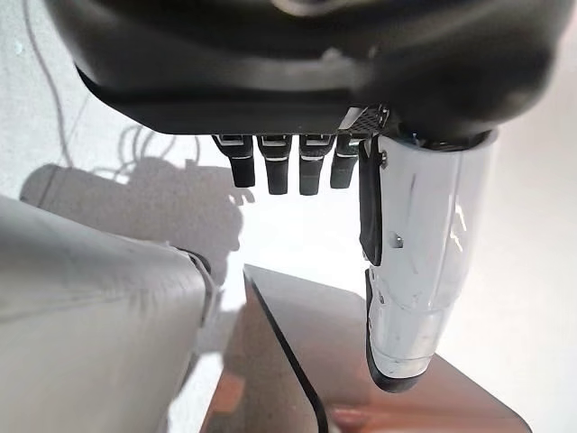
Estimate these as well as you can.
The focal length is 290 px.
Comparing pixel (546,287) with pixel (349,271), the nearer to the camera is pixel (349,271).
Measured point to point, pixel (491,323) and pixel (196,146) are 938 millimetres apart.
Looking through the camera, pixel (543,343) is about 932 millimetres away.
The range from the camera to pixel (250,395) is 557 millimetres.
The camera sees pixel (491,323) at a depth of 863 millimetres.
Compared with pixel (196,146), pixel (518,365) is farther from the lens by 352 millimetres.
